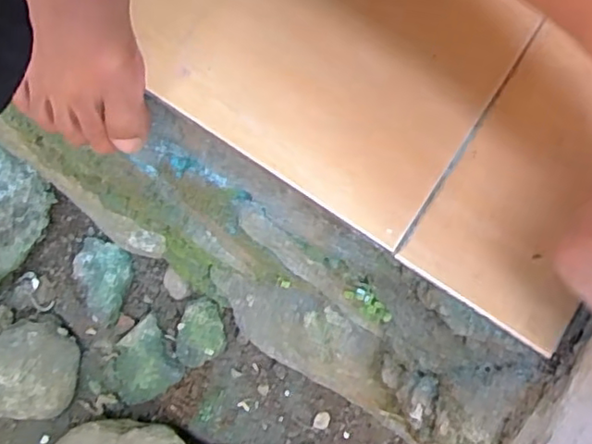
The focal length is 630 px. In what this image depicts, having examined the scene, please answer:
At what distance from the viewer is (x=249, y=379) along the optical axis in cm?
77.9

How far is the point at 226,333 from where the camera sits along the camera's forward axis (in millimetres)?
774

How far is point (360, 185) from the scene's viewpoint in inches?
15.78

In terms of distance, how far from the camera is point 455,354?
44.8cm

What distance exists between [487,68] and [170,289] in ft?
1.663

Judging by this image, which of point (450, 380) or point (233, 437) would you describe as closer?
point (450, 380)

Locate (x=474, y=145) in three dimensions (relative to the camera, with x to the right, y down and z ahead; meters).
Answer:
(0.116, -0.050, 0.419)

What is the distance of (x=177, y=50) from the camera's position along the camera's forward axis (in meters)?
0.410

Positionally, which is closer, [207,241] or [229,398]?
[207,241]

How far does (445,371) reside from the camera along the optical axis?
1.520 feet

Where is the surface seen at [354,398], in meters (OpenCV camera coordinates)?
(0.062, 0.186, 0.670)

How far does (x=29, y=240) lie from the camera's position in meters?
0.767

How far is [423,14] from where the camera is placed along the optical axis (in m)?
0.443

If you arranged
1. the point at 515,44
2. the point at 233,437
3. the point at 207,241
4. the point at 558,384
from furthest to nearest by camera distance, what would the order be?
the point at 233,437 > the point at 207,241 > the point at 515,44 > the point at 558,384

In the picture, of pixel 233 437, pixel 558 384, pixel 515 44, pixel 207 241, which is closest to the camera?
pixel 558 384

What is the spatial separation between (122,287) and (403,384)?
41.0 cm

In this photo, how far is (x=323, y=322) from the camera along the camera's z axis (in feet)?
1.895

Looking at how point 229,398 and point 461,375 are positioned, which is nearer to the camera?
point 461,375

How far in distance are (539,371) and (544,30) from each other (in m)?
0.229

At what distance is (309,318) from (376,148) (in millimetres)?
232

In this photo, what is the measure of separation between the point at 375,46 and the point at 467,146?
9.1 cm

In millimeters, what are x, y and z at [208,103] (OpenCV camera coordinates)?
(-57, -77, 404)

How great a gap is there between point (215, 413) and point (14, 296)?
0.970 ft
